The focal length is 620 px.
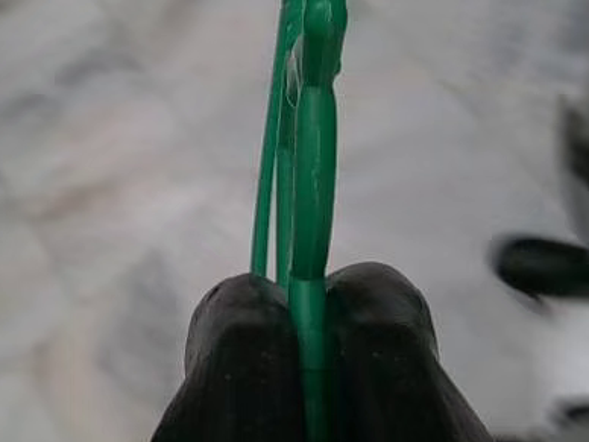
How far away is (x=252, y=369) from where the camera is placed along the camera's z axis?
66mm

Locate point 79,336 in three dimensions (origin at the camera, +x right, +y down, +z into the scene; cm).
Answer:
(-30.4, 16.4, 84.5)

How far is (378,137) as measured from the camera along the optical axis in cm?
87.0

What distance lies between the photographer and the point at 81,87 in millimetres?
971

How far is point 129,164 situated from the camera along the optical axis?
2.988 ft

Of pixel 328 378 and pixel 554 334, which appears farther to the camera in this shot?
pixel 554 334

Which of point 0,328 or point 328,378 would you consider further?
point 0,328

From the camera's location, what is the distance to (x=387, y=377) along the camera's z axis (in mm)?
66

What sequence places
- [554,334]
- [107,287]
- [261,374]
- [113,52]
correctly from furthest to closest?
[113,52]
[107,287]
[554,334]
[261,374]

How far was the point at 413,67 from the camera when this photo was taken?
89.9cm

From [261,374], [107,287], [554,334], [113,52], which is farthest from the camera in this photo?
[113,52]

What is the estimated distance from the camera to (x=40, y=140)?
3.128ft

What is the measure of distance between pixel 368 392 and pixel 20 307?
2.989 feet

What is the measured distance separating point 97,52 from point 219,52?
0.675 feet

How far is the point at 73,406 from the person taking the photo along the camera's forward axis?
82.0 cm

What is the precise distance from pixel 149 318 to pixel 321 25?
31.76 inches

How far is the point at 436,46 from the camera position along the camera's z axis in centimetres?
90.7

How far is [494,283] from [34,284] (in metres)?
0.64

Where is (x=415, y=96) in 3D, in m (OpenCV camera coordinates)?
(0.167, -0.172, 0.885)

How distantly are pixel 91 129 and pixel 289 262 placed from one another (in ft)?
3.03

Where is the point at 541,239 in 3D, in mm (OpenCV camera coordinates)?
(301, 24, 773)

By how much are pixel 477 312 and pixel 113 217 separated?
518mm
